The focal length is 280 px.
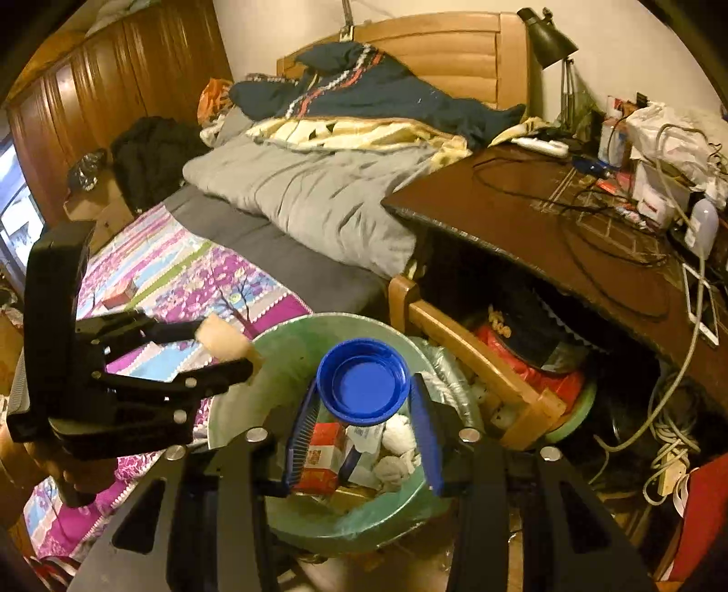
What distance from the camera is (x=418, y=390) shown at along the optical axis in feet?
0.347

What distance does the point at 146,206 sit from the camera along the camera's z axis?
1396 millimetres

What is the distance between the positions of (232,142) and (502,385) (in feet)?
4.584

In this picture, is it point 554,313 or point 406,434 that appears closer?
point 406,434

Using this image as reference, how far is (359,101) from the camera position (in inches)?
25.74

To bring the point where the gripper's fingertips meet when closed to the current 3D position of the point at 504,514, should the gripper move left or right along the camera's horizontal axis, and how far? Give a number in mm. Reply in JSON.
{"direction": "right", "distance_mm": 31}

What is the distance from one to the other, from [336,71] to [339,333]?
1.086 m

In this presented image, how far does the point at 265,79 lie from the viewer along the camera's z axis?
3.425 ft

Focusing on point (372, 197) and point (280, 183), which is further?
point (280, 183)

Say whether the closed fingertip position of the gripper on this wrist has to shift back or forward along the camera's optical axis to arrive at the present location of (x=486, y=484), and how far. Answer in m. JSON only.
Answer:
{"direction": "back", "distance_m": 0.075}

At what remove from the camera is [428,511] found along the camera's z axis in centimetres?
19.2

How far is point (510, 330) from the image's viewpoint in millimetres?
431

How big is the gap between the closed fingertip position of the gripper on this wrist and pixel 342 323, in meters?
0.197

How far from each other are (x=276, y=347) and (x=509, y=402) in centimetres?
27.7

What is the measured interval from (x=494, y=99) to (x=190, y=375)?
3.454 feet

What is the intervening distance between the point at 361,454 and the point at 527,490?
0.895 feet

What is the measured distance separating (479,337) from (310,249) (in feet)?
1.195

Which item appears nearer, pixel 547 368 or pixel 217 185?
pixel 547 368

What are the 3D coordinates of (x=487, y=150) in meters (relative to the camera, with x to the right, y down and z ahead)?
(0.284, -0.362, 0.518)

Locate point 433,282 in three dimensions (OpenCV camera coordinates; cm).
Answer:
(11.7, -4.6, 45.9)

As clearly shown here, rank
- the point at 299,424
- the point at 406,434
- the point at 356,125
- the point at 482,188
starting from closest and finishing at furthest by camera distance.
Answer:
the point at 299,424 → the point at 406,434 → the point at 482,188 → the point at 356,125

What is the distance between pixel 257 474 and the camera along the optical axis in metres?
0.065

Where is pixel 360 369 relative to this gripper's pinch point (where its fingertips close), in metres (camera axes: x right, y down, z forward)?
(-0.002, -0.009, -0.003)

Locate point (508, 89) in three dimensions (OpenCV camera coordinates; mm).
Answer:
(472, -715, 605)

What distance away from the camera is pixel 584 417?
376mm

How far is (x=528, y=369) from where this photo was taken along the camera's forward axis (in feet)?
1.397

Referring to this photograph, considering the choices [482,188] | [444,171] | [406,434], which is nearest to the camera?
[406,434]
